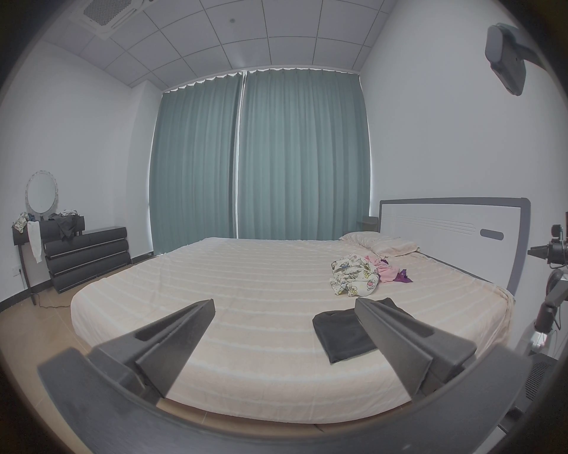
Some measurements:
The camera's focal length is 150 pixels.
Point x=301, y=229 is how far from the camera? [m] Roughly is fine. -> 1.97 meters
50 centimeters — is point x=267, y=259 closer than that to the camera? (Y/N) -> N
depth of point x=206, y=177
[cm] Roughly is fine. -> 191 centimeters
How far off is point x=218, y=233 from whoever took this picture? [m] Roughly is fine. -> 2.02 meters
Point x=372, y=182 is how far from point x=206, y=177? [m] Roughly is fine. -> 2.24 meters
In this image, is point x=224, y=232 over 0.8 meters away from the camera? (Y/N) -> Y
